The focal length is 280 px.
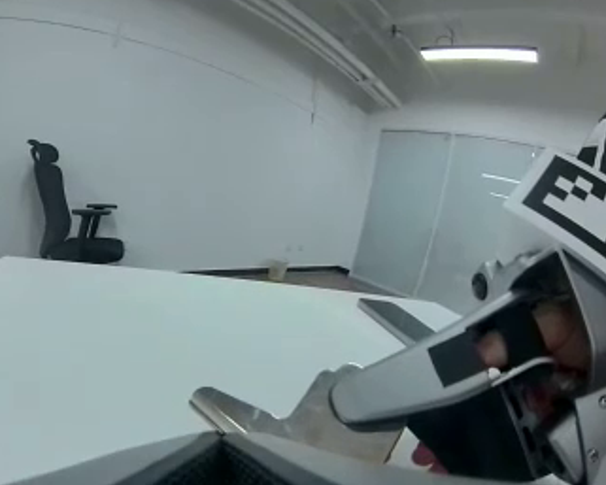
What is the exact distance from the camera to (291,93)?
3.295m

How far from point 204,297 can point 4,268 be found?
314 millimetres

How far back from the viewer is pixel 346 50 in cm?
304.7

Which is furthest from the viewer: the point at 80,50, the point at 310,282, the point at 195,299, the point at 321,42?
the point at 310,282

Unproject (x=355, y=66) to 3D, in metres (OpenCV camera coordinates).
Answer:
(0.716, -2.124, 3.413)

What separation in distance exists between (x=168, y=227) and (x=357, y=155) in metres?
3.248

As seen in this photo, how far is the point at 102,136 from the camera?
1821 millimetres

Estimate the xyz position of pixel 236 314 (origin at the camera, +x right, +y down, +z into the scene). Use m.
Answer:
(-0.082, 0.090, 0.346)

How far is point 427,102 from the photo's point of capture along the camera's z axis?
422.8cm

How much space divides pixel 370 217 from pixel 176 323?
4.678m

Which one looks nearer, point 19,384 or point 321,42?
point 19,384

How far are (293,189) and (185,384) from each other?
3516mm

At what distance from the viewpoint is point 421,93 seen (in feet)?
14.017

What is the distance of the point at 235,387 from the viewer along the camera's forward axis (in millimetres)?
206

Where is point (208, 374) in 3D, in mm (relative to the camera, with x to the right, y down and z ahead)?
(-75, 110, 210)

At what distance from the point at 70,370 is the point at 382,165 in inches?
193.23

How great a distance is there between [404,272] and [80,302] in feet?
14.835

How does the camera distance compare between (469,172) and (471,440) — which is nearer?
(471,440)

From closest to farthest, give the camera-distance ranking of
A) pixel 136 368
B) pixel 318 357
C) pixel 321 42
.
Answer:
pixel 136 368 < pixel 318 357 < pixel 321 42

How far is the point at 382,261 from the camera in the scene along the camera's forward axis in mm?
4613

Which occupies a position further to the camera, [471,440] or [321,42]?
[321,42]

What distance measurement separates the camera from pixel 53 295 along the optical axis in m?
0.249

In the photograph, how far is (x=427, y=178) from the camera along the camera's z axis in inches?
167.15
